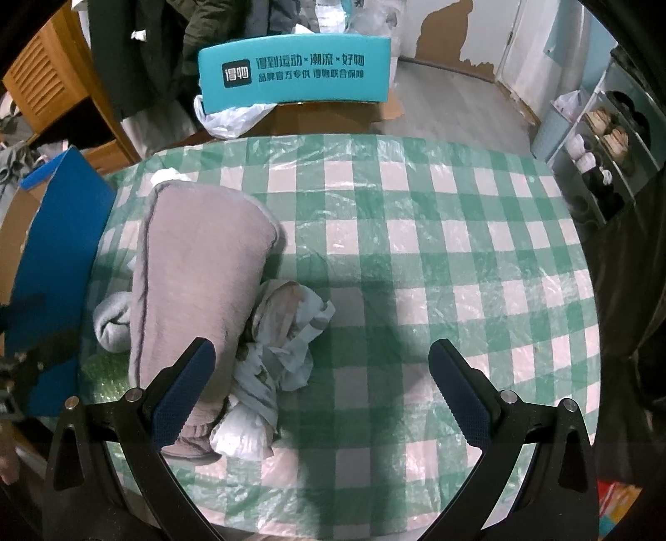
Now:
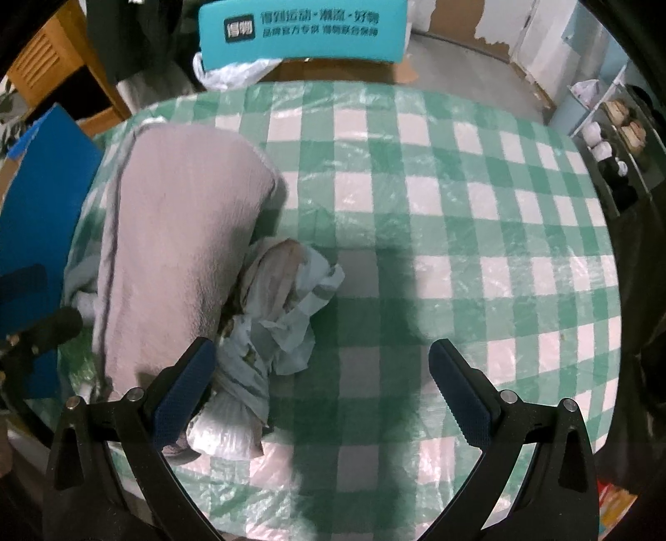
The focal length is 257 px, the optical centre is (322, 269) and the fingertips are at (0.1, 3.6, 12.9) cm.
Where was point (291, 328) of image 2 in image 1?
[294, 352]
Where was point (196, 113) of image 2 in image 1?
[203, 164]
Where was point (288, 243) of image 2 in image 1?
[289, 285]
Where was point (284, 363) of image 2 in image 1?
[288, 381]
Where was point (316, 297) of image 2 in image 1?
[313, 328]
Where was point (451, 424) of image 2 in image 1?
[432, 428]
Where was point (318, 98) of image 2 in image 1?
[310, 151]
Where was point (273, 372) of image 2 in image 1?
[280, 389]
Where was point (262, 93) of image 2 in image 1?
[260, 146]
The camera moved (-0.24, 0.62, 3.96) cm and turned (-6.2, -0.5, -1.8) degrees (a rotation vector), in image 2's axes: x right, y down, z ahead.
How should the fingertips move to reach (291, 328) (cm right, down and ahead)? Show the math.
Match in image 1: (294, 352)
Lens distortion: small
Corrected for the turn = (294, 352) rotated by (6.2, 0.5, 1.8) degrees = (295, 321)
Disparity in y = 321 - 328 = -7 px, too small to triangulate
Depth: about 14.4 cm
Right of the camera = (x - centre x) * depth / focal length = (291 - 322) * 14.4 / 257 = -1.7 cm
Down from the camera = (y - centre y) * depth / focal length = (328 - 269) * 14.4 / 257 = 3.3 cm
Offset = (right, down, depth) - fingertips = (-1.7, 3.3, 14.4) - (0.1, 3.6, 12.9) = (-1.8, -0.3, 1.5) cm
Between the fingers? no
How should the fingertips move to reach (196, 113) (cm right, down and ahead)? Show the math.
Match in image 1: (203, 164)
Lens distortion: too large to triangulate
Depth: about 20.9 cm
Right of the camera: about -13.2 cm
Down from the camera: about -16.3 cm
Offset = (right, down, depth) - fingertips = (-13.2, -16.3, 20.9) - (0.1, 3.6, 12.9) = (-13.3, -19.9, 8.0) cm
Between the fingers? no
